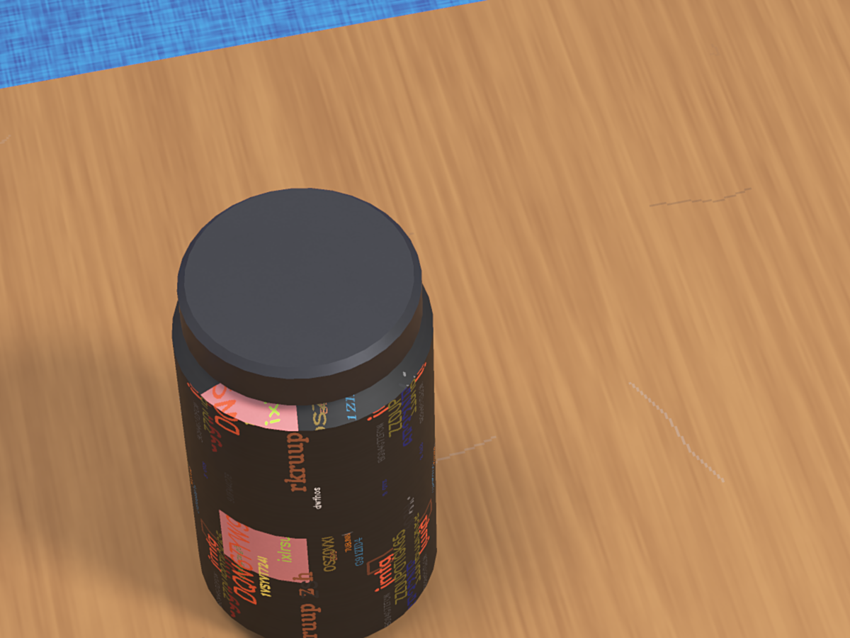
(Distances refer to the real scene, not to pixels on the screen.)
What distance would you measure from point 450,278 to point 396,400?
0.536ft

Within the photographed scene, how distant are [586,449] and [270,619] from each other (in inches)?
4.47

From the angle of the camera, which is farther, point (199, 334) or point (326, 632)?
point (326, 632)

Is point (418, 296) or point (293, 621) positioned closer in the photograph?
point (418, 296)

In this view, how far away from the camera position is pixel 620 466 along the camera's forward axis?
2.918 ft

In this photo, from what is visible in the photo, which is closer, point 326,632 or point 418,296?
point 418,296

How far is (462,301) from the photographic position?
928mm

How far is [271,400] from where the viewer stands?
762 mm

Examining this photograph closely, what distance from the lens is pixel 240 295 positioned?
768 mm

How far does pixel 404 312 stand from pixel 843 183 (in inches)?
9.34

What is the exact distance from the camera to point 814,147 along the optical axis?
964 mm

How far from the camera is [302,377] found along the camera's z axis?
0.754m

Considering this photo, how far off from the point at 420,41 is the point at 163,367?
15.3cm

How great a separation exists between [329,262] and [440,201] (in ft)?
0.596

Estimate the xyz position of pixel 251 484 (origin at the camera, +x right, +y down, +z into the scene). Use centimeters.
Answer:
(-4.5, 4.3, 79.0)

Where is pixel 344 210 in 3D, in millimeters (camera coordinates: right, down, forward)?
(-21, -28, 785)

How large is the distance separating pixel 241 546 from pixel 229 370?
74mm

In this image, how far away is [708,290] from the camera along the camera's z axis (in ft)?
3.049

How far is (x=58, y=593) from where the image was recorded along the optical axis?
0.864m

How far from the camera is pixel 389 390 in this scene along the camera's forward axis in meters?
0.772

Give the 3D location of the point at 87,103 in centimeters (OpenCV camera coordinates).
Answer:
(-10.8, -6.9, 97.9)
